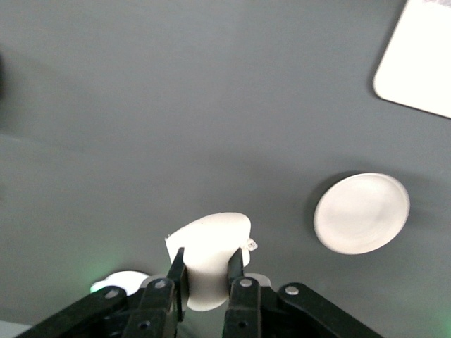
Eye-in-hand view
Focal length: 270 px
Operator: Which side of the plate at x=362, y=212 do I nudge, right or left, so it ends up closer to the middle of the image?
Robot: right
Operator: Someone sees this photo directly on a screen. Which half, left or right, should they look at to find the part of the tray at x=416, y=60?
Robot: right
